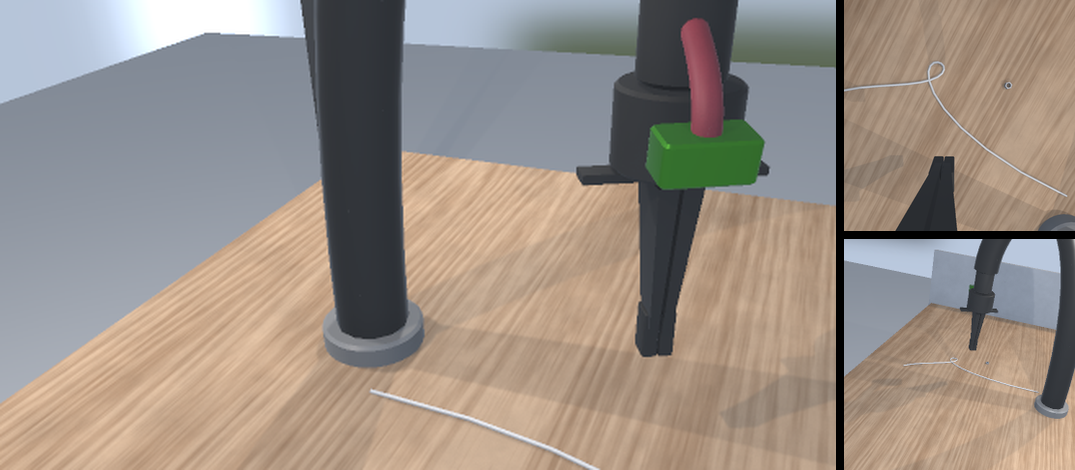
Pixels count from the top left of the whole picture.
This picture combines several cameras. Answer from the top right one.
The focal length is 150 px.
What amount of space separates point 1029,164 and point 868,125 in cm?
26.1

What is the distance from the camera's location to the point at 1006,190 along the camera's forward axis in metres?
0.25

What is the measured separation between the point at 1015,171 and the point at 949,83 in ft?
0.57

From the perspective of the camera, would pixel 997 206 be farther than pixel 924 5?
Yes

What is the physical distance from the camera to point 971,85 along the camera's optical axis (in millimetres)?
235

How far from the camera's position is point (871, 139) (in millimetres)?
235

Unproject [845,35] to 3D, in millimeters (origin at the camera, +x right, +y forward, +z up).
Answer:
(-167, 221, 117)

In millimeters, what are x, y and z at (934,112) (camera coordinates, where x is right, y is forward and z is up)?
(-39, 236, 4)

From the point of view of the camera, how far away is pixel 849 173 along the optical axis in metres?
0.24

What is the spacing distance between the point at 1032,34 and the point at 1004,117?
0.13 m

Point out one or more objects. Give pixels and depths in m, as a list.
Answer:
- nut [1010,85]: 0.235 m

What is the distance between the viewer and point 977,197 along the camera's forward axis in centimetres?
25.0

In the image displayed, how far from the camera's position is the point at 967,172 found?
246 mm

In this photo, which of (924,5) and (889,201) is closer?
(924,5)

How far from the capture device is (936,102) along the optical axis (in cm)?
23.5

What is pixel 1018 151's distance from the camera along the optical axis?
0.811 feet

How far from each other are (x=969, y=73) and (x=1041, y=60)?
111mm
